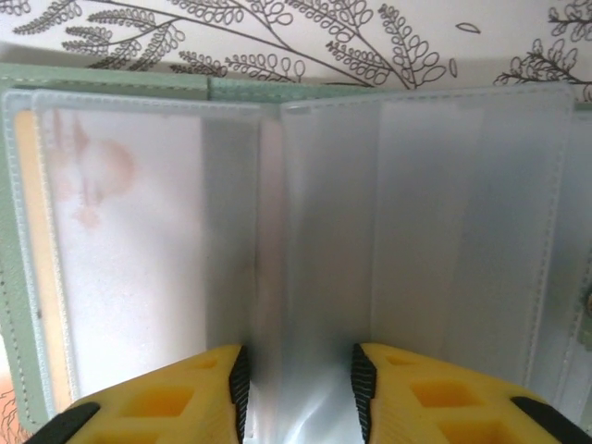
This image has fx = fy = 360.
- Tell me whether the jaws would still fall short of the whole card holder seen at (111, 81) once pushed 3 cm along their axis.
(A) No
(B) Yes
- A
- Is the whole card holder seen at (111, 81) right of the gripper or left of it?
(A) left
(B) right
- A
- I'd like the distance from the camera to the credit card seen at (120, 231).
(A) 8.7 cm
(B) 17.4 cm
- A
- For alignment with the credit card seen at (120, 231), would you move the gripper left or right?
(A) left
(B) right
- A
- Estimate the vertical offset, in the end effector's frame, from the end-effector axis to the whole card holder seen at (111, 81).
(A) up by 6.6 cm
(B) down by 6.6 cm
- A
